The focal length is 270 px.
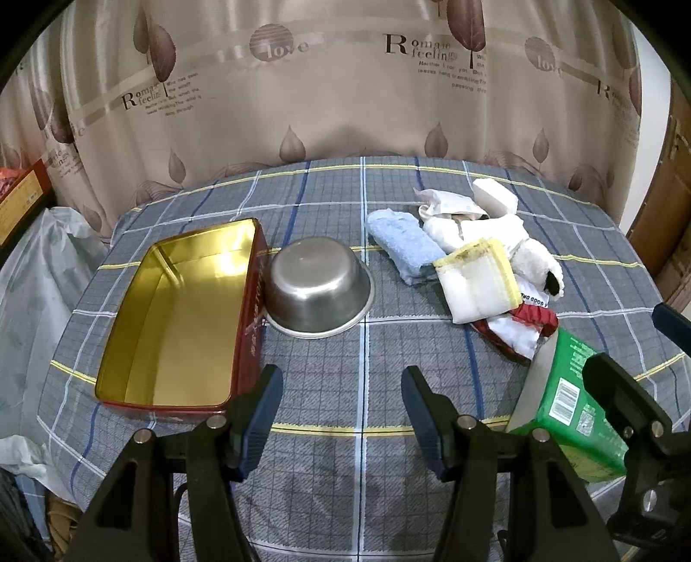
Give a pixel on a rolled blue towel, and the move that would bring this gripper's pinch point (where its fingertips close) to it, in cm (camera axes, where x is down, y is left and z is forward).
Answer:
(404, 242), offset (-9.6, -7.1, 15.2)

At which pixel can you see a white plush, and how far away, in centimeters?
(531,255), 24.5 centimeters

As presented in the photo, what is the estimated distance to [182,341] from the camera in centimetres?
25.9

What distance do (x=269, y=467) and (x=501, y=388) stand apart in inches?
8.44

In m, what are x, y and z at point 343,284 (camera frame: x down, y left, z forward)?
(-0.012, -0.003, 0.249)

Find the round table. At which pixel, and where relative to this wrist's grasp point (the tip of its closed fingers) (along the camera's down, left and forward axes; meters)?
(363, 346), offset (0.011, -0.022, 0.114)

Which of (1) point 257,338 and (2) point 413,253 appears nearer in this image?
(1) point 257,338

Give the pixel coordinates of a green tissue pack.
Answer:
(566, 407)

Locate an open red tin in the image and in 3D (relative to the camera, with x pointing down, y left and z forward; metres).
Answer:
(173, 320), at (0.028, 0.204, 0.277)

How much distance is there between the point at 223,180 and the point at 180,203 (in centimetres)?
10.6

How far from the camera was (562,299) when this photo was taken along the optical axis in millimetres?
255

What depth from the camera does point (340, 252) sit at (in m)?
0.269

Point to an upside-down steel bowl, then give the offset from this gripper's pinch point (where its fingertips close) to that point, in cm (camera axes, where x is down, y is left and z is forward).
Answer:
[318,285], offset (-4.6, 2.1, 11.4)

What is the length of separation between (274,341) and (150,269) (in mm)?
218

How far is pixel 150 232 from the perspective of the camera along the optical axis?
1.362 feet

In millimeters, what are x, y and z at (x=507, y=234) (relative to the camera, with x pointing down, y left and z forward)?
(-81, -215, 285)

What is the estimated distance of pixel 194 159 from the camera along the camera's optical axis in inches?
18.10

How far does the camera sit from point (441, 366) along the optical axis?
0.223 m

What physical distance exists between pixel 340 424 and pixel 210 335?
166mm

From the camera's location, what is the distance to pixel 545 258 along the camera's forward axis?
0.763 ft

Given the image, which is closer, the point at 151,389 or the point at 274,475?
the point at 274,475

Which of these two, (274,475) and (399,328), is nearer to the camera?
(274,475)

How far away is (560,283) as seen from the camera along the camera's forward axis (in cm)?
22.0
